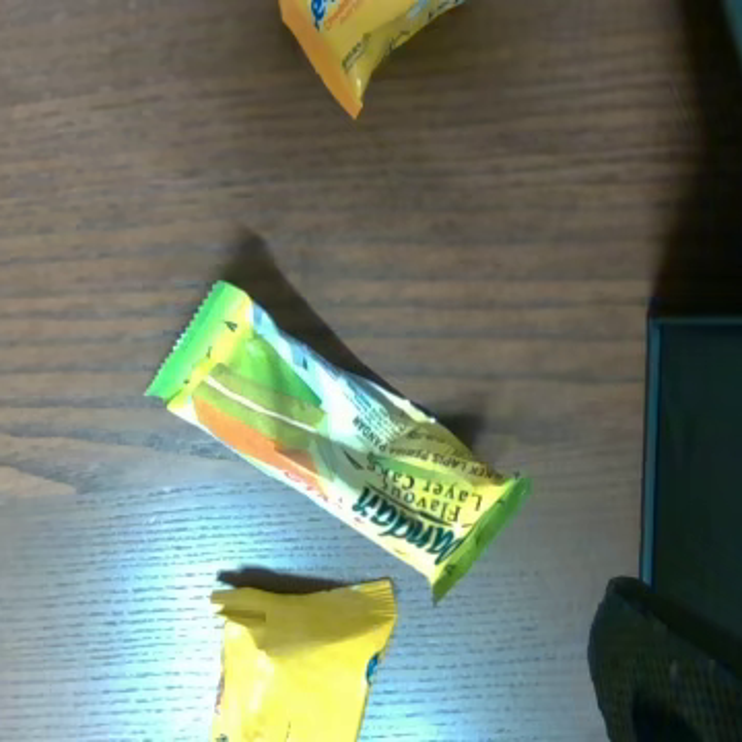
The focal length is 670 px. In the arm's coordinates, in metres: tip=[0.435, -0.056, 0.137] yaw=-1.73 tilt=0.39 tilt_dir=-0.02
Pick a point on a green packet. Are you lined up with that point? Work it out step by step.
Green packet: pixel (322, 429)
Where the gripper would land: (297, 452)
Gap right in the picture ≈ 0.008 m
Gap up in the picture ≈ 0.006 m
Picture right, in the arm's axes = (cos(yaw), sin(yaw)) = (cos(-1.73), sin(-1.73)) = (-0.159, -0.987)
Picture up, in the arm's axes = (-sin(yaw), cos(yaw)) = (0.987, -0.159)
Move = gap right × picture right + gap up × picture up = 0.008 × (-0.159, -0.987) + 0.006 × (0.987, -0.159) = (0.005, -0.009) m
Goal = tip + move = (0.435, -0.056) + (0.005, -0.009) = (0.440, -0.065) m
Distance to move = √(0.005² + (-0.009)²) = 0.010 m
Lined up (within 0.02 m)? 0.010 < 0.02, so yes
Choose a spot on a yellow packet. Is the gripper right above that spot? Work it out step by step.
Yellow packet: pixel (304, 639)
Where the gripper would land: (297, 452)
Gap right in the picture ≈ 0.003 m
Gap up in the picture ≈ -0.064 m
Picture right, in the arm's axes = (cos(yaw), sin(yaw)) = (cos(-1.73), sin(-1.73)) = (-0.159, -0.987)
Picture up, in the arm's axes = (-sin(yaw), cos(yaw)) = (0.987, -0.159)
Move = gap right × picture right + gap up × picture up = 0.003 × (-0.159, -0.987) + (-0.064) × (0.987, -0.159) = (-0.064, 0.007) m
Goal = tip + move = (0.435, -0.056) + (-0.064, 0.007) = (0.371, -0.049) m
Distance to move = √((-0.064)² + 0.007²) = 0.064 m
Lined up (within 0.02 m)? 0.064 ≥ 0.02, so no
